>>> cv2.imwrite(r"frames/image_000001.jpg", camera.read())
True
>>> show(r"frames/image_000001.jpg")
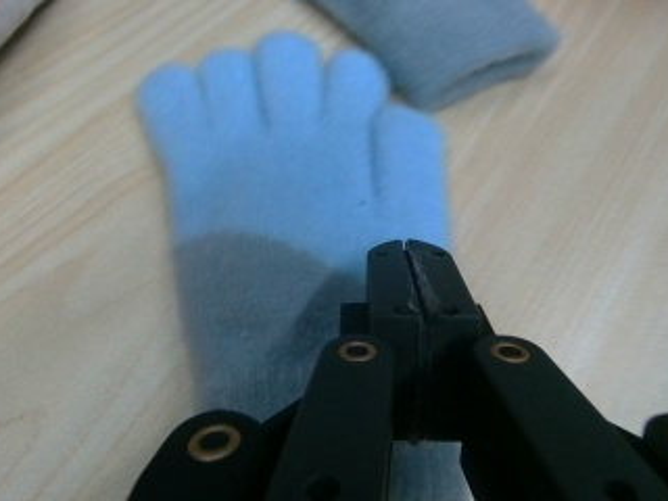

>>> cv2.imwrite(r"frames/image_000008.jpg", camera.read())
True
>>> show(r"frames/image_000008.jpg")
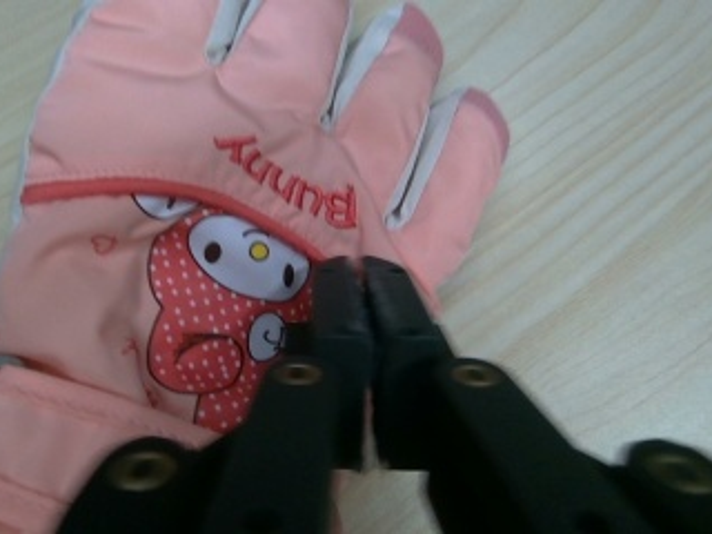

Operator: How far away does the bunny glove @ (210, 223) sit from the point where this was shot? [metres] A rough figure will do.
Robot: 0.09 meters
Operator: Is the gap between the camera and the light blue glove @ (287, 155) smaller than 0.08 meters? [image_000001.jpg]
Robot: No
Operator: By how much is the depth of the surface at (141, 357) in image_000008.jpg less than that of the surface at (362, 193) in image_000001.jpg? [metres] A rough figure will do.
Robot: 0.03 meters
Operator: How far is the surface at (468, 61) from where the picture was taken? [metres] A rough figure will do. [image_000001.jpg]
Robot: 0.13 meters
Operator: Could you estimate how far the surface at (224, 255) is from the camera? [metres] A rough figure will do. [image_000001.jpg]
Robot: 0.10 meters
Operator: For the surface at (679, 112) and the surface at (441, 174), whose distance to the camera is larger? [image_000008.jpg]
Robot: The surface at (679, 112)
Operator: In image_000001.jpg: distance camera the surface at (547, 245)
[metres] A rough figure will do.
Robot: 0.13 meters
